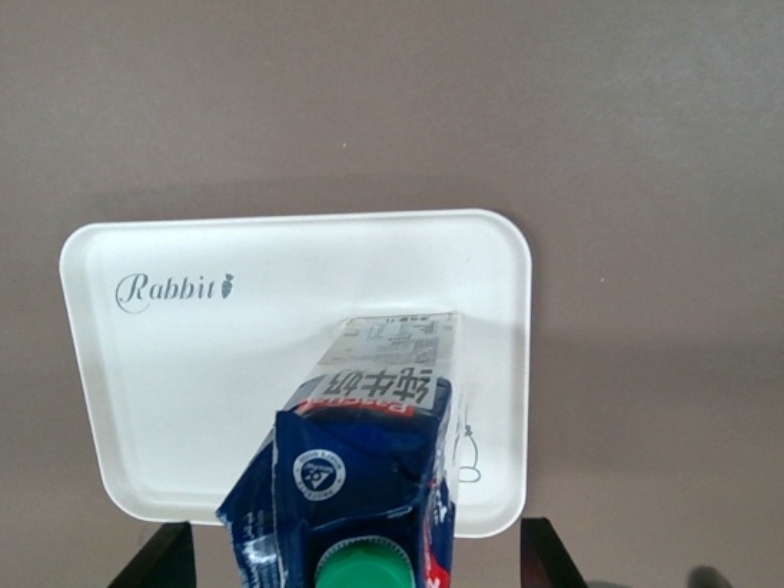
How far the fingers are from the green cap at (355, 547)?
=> 6 mm
